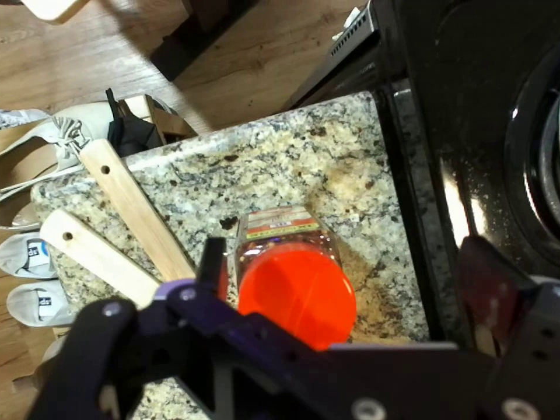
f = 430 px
Does the camera see the spot at pixel (446, 130) from a shorter distance than the spot at pixel (167, 343)? True or false? false
Where along the depth axis is the spot at pixel (116, 332), counting from the camera in mm? Roughly is fine. Leave out the unit. 96
What is the depth value of the spot at pixel (334, 206) in mm? Roughly is fine. Leave out the unit. 342
Distance of the spot at pixel (193, 245) relative to the spot at pixel (446, 130) in mm? Roughly is fine. Leave out the unit. 201
what is distance of the spot at pixel (486, 158) to the camera
Report lengths in mm. Roughly is fine. Leave out the unit. 289
How far does the spot at pixel (167, 343) sit from the spot at pixel (536, 104) in mm? Roughly is fine. Leave out the unit. 278
What's the range from the camera to the spot at pixel (193, 245) in mm? Roughly is fine. Leave out the unit. 338
the depth at the spot at pixel (536, 104) in mm? Roughly is fine. Leave out the unit. 282
